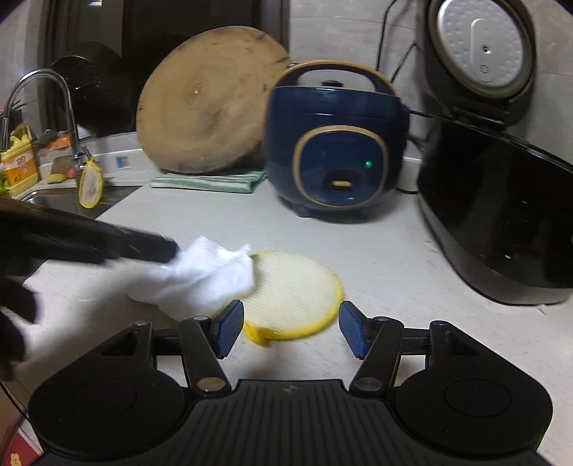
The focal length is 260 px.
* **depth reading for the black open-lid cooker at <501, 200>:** 8 in
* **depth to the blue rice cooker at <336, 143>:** 11 in
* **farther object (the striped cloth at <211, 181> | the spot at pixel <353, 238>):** the striped cloth at <211, 181>
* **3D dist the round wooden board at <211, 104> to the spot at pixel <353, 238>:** 15 in
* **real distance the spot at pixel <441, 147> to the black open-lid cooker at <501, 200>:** 6 in
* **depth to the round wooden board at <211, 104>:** 18 in
